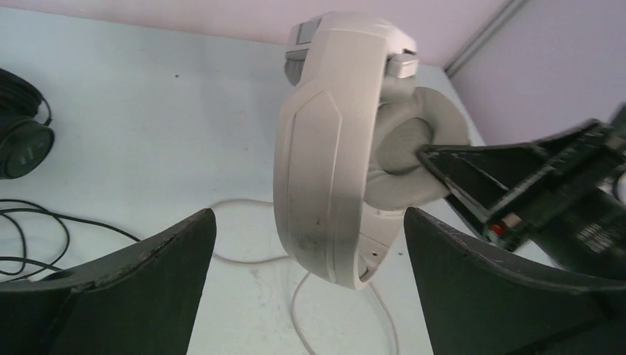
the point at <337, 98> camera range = 14.1 centimetres
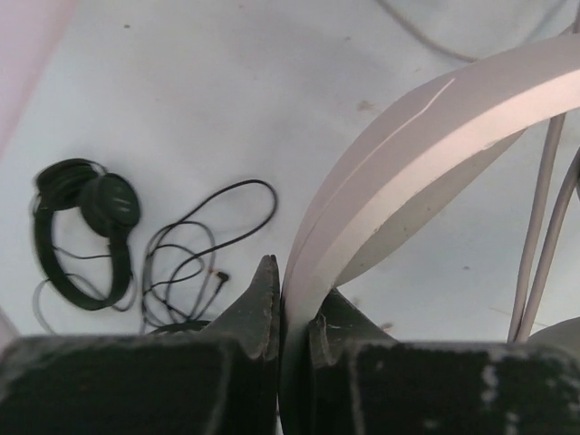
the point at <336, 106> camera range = 38.0 centimetres
